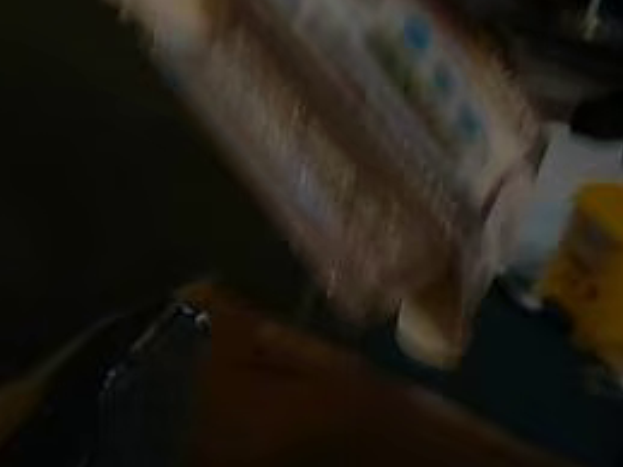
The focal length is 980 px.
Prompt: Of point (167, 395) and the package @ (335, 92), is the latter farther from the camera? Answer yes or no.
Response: yes

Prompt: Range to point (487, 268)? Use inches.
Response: 8.3 in

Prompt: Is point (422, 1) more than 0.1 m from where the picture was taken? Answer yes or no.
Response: yes

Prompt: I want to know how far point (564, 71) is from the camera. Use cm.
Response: 23.4 cm

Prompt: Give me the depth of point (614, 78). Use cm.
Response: 23.2 cm

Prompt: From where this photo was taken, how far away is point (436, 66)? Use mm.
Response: 216 mm

